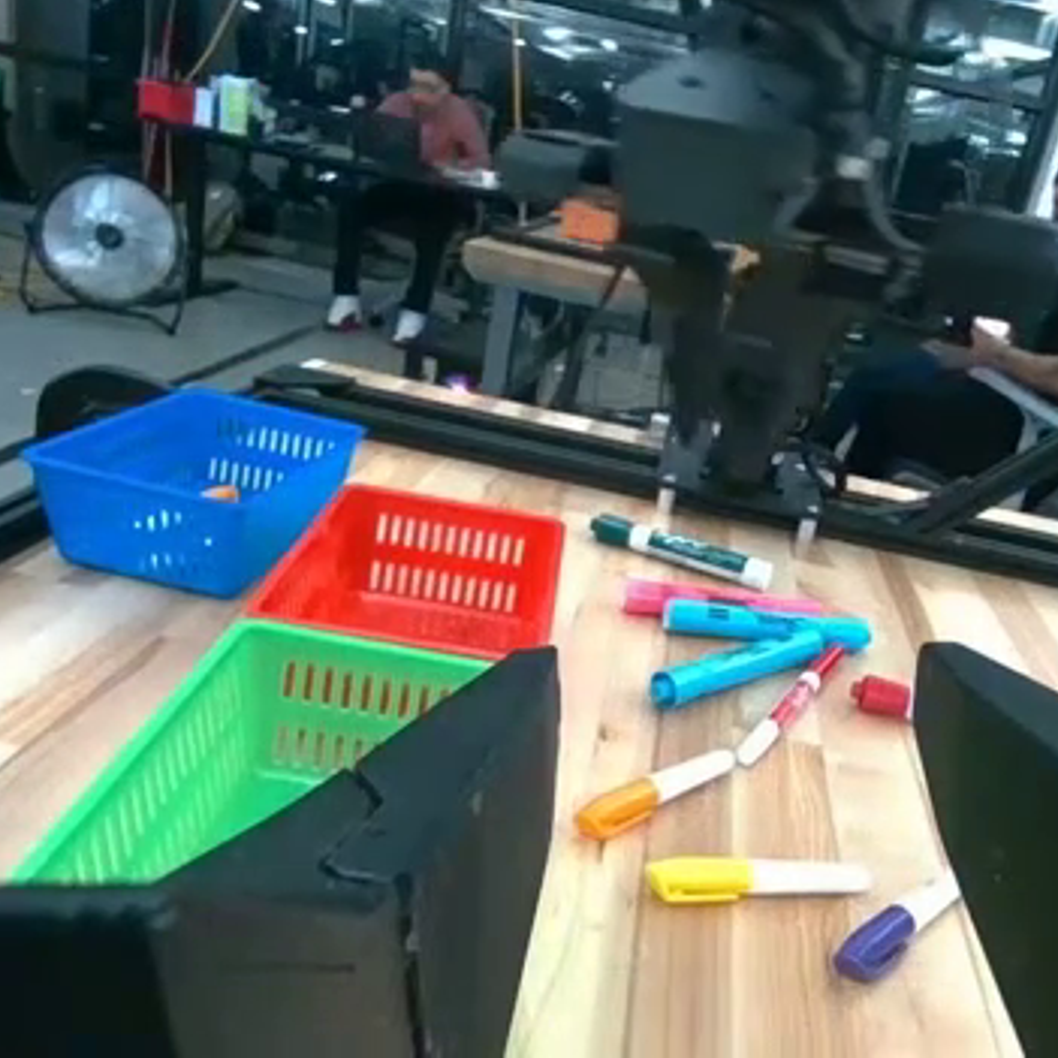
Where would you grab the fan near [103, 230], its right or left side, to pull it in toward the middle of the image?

Right

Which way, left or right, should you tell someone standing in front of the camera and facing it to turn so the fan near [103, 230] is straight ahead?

Right

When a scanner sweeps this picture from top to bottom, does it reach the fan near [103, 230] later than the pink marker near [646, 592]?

No

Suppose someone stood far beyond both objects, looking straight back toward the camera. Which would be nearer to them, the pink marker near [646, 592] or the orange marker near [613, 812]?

The pink marker

